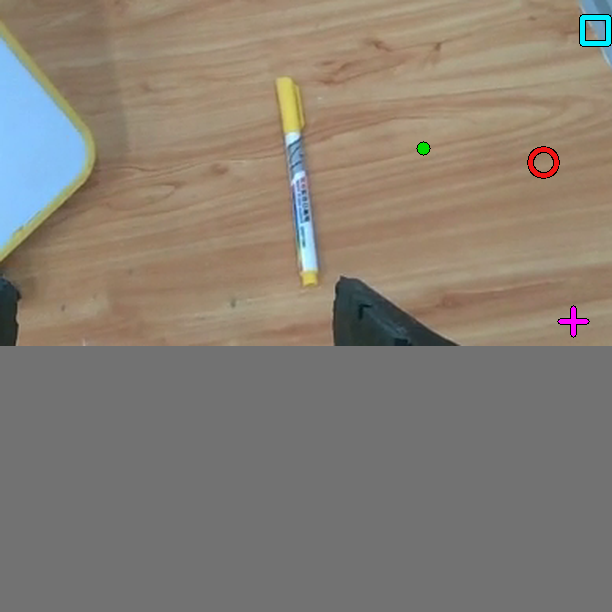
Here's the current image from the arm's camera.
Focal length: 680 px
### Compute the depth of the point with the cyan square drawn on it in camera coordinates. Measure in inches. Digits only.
19.4

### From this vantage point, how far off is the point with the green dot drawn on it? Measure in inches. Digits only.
17.4

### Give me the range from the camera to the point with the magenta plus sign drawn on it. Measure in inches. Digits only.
15.6

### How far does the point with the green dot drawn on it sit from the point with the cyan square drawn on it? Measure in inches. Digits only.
6.0

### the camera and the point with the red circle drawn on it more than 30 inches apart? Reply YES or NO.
NO

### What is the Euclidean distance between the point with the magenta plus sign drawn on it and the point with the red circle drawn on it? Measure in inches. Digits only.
3.9

